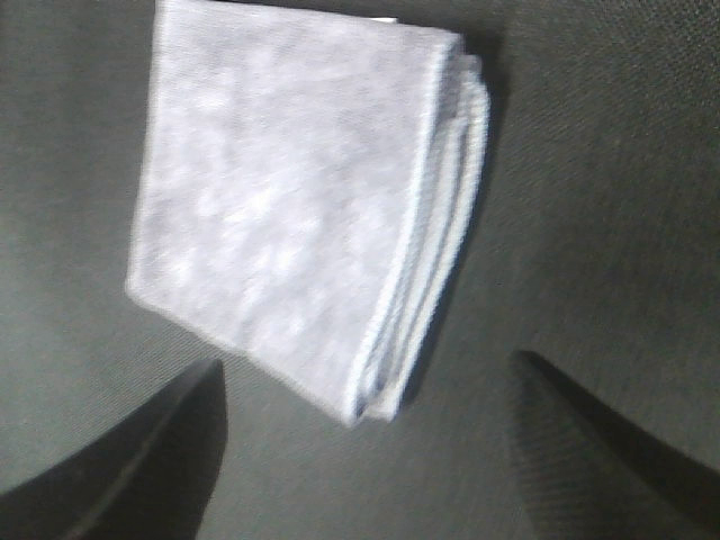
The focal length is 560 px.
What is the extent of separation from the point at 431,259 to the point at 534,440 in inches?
4.86

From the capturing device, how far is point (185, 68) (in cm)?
26.8

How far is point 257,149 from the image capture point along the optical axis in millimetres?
254

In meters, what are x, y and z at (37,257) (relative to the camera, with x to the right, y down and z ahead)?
(-0.225, 0.004, 0.397)

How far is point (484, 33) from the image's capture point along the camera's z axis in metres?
0.21

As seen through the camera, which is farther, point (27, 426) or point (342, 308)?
point (27, 426)

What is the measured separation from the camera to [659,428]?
0.20 meters

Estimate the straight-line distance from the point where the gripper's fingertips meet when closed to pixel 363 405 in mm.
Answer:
127

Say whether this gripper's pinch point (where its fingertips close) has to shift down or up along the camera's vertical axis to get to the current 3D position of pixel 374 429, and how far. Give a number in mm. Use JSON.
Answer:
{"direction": "down", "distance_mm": 51}

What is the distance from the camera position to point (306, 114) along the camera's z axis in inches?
9.34

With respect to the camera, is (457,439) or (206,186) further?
(206,186)

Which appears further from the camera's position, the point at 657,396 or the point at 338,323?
the point at 338,323

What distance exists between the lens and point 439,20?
219 mm

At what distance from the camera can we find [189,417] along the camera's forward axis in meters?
0.10

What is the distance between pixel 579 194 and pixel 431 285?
6.6cm

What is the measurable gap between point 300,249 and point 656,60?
15.1 cm

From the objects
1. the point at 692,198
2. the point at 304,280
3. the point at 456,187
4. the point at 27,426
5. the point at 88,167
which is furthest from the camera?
the point at 27,426

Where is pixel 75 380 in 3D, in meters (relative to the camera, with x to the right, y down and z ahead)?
(-0.196, 0.090, 0.392)

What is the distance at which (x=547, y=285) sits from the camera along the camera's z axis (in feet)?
0.69

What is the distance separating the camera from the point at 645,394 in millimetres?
198

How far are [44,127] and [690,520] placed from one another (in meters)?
0.41

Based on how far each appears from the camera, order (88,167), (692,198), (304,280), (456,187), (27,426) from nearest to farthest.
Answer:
(692,198) → (456,187) → (304,280) → (88,167) → (27,426)

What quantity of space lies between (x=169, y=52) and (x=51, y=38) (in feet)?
0.45

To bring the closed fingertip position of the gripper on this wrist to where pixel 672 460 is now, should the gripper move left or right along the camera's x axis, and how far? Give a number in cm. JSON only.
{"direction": "right", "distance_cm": 4.2}

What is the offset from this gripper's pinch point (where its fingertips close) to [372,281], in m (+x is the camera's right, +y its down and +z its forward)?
(0.005, -0.019, 0.109)

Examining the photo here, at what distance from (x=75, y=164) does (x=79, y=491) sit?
13.07 inches

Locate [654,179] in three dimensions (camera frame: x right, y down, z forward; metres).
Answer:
(0.097, -0.023, 0.187)
